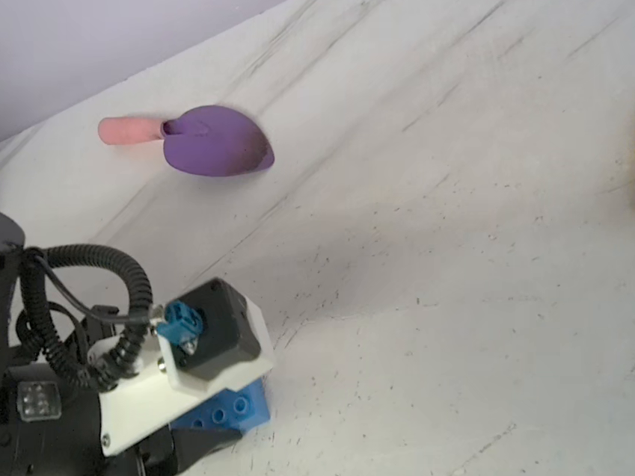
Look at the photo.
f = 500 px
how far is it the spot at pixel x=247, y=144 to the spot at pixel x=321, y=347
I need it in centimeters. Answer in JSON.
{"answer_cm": 18.0}

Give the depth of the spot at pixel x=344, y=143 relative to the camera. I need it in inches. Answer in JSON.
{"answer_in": 15.7}

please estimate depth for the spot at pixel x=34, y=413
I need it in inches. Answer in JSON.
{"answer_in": 7.9}

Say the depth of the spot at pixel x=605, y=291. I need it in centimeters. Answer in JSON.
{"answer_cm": 28.2}

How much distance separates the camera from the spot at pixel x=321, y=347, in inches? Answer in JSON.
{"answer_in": 12.7}

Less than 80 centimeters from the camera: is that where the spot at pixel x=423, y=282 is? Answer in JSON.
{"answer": true}

